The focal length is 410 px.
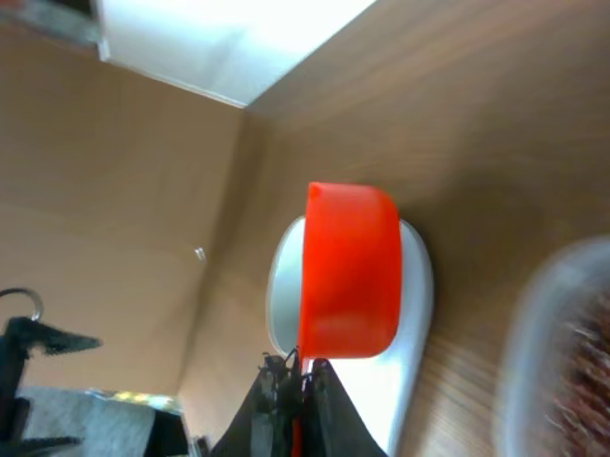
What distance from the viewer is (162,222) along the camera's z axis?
1.079 metres

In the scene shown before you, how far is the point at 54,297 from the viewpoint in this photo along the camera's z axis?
1002mm

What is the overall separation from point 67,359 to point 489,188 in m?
1.083

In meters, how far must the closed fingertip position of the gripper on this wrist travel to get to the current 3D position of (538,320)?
0.117

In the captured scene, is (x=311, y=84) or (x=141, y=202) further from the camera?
(x=141, y=202)

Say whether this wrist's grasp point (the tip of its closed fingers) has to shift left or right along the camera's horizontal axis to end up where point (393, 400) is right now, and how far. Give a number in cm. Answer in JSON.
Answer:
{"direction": "right", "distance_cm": 6.6}

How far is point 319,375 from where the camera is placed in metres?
0.080

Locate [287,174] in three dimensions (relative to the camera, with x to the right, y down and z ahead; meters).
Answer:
(-0.029, -0.091, 0.694)

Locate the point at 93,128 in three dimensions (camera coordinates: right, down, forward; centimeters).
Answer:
(-52.0, -24.5, 100.9)

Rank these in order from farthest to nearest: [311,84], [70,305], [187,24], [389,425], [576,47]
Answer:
[70,305] > [187,24] > [311,84] > [389,425] > [576,47]

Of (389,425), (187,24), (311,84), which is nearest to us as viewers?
(389,425)

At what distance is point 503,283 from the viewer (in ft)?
0.883

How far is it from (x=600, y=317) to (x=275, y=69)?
799 mm

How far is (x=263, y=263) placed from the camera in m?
0.706

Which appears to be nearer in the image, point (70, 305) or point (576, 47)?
point (576, 47)

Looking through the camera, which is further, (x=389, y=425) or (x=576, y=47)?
(x=389, y=425)

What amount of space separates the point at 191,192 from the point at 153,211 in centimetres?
10.9

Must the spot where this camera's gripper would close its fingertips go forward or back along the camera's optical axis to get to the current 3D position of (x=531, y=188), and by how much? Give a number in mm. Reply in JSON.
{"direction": "forward", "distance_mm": 172}

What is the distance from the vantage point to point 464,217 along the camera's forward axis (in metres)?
0.314

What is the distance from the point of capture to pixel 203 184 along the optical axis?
3.656 ft

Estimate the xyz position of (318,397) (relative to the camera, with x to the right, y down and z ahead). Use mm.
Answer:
(2, 30, 72)

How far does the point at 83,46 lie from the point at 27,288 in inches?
23.71

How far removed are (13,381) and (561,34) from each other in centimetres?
55.8

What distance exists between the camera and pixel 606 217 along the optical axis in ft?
0.724

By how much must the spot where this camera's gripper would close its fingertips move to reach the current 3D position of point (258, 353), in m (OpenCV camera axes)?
(-0.071, 0.156, 0.535)

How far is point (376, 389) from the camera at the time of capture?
323 millimetres

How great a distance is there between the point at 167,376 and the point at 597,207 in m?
1.117
